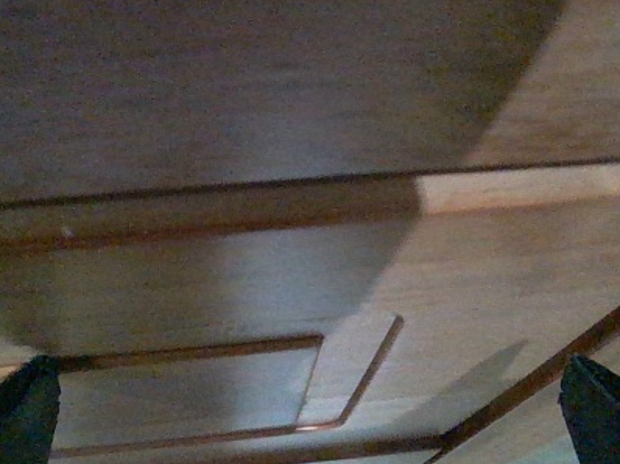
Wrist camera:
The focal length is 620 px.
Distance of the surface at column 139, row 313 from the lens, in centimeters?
8.5 cm
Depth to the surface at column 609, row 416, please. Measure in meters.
0.092 m
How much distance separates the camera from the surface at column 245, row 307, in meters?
0.086 m
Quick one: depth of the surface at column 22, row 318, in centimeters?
8.2 cm
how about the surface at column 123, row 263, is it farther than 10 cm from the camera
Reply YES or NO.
NO
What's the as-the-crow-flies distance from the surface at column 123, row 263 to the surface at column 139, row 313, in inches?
0.7 in
